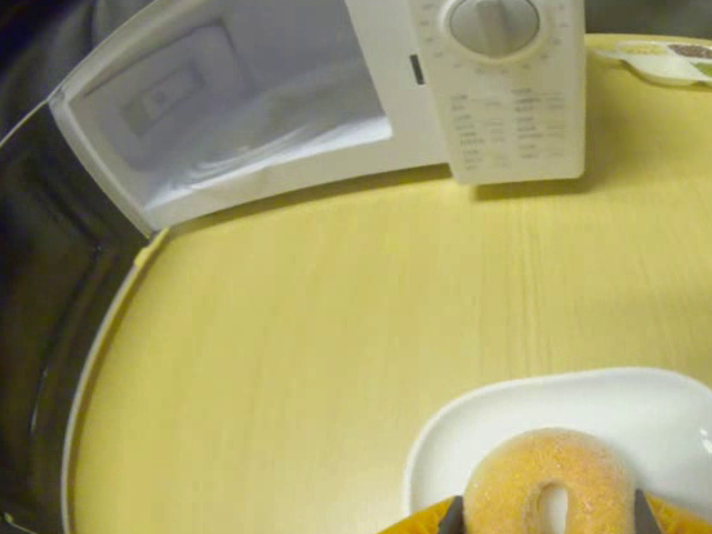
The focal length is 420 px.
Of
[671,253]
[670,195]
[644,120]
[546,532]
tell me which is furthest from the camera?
[644,120]

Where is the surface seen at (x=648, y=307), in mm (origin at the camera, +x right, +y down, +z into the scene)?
(134, 19, 156)

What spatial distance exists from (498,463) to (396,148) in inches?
9.21

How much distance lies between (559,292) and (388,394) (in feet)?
0.33

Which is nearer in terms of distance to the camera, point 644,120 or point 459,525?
point 459,525

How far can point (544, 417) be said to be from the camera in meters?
0.14

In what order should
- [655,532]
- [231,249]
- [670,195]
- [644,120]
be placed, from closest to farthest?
[655,532]
[670,195]
[644,120]
[231,249]

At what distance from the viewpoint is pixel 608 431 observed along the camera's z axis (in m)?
0.13

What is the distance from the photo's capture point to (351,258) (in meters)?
0.27

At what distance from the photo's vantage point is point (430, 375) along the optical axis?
0.609 feet

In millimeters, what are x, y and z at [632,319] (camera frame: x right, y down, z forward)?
(125, 25, 156)

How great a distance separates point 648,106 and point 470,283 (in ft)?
0.84

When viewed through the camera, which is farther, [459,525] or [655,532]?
[459,525]

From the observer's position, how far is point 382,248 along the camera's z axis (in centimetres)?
26.2

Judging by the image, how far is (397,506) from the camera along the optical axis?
0.15m

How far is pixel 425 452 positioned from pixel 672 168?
0.25 m

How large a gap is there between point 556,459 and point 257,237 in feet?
0.96

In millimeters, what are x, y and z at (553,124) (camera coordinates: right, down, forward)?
(97, -92, 195)

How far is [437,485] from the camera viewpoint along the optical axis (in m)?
0.15

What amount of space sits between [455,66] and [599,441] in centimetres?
20.7

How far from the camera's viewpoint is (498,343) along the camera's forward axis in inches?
7.10

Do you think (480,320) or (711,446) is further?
(480,320)

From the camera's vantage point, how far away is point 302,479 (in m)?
0.18
